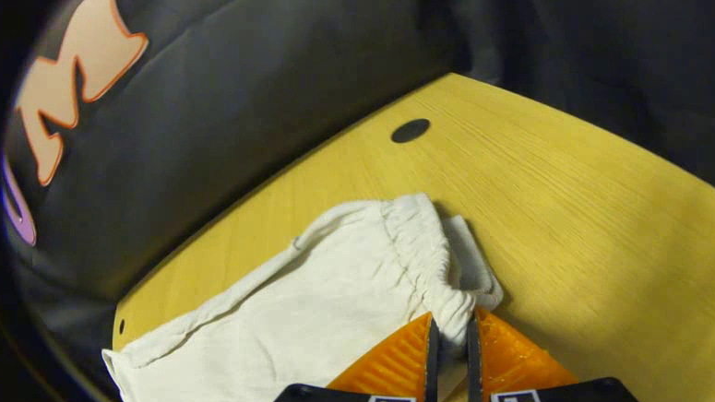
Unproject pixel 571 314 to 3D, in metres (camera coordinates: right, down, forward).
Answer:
(0.108, 0.072, 0.116)

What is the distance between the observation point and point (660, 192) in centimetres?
12.1

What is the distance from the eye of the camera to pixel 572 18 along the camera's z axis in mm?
355

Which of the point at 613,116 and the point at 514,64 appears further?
the point at 514,64

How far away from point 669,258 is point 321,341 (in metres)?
0.22

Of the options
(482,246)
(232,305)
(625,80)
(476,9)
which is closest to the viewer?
(482,246)

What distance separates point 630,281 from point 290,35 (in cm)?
47.9

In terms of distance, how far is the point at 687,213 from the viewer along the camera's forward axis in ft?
0.32

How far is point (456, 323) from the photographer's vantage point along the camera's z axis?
0.11m

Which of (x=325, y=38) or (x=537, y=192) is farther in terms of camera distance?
(x=325, y=38)

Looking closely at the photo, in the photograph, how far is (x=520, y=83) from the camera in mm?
519

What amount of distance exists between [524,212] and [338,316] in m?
0.15

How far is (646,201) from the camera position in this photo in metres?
0.12

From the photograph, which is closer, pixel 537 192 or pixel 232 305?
pixel 537 192

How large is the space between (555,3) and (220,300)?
30.12 inches

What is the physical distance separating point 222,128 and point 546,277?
454 millimetres

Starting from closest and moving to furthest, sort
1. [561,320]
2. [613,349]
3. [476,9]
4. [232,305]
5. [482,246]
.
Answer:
1. [613,349]
2. [561,320]
3. [482,246]
4. [232,305]
5. [476,9]

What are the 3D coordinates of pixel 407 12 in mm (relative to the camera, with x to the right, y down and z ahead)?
(55, -345, 386)

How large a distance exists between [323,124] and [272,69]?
0.438 ft

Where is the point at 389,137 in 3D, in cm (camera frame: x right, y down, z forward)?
(4.0, -9.3, 37.5)

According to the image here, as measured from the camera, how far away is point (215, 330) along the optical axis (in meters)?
0.23

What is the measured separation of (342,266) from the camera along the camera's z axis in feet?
0.69

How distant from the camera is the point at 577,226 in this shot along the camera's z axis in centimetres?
14.9
